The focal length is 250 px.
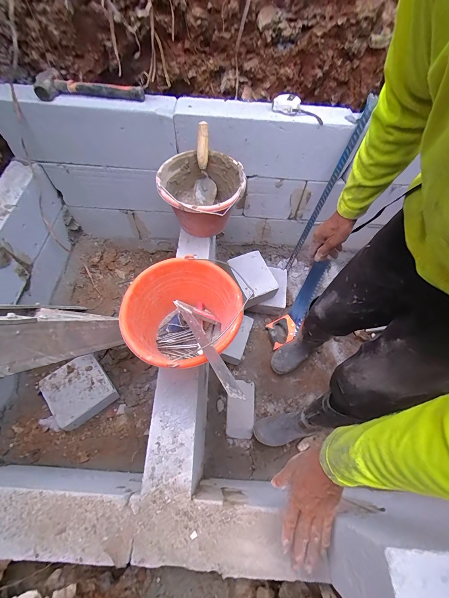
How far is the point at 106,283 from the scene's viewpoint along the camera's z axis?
4.169 ft

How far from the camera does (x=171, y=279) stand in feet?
1.99

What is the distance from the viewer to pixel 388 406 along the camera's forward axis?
579 mm

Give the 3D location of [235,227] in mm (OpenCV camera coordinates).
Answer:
(50, -343, 1215)

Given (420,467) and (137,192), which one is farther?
(137,192)

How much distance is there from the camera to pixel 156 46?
0.77 m

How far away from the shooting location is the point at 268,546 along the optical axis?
461mm

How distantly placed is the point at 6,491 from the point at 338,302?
80.1 cm

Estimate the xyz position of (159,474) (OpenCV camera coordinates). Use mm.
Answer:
(-131, 353, 510)

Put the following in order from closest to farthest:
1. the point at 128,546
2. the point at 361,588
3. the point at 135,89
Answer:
1. the point at 361,588
2. the point at 128,546
3. the point at 135,89

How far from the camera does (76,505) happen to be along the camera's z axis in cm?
48.5

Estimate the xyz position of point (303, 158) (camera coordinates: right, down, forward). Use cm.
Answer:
(27.6, -49.0, 88.4)

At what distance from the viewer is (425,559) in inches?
12.25

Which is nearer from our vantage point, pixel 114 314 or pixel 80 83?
pixel 80 83

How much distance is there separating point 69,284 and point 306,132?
1.17 m

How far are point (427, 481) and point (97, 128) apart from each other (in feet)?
3.79

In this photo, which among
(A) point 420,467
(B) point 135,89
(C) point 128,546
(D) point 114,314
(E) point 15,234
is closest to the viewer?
(A) point 420,467

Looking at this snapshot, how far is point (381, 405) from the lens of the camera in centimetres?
57.8

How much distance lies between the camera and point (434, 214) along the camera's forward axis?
0.28m

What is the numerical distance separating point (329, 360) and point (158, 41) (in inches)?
49.98

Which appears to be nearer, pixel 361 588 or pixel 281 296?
pixel 361 588

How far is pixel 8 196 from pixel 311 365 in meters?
1.31

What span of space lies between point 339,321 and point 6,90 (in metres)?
1.24
